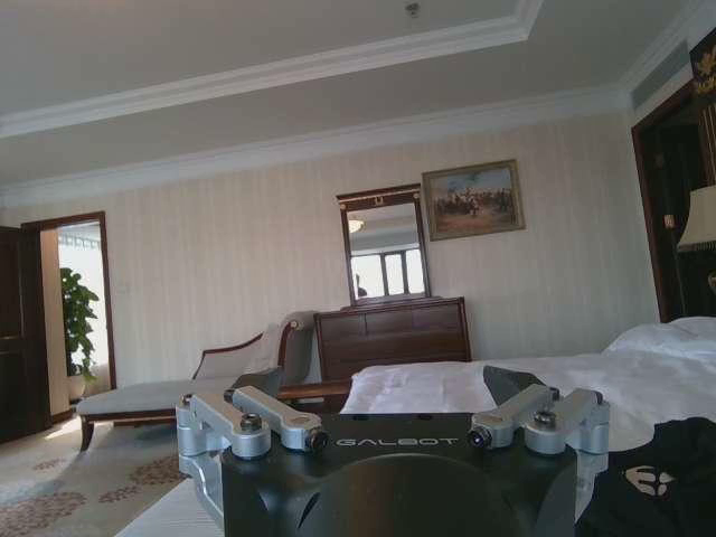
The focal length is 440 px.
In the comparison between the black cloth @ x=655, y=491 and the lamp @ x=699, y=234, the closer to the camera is the black cloth.
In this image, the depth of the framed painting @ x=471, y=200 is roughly 371 cm.
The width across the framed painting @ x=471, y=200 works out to 77 cm.
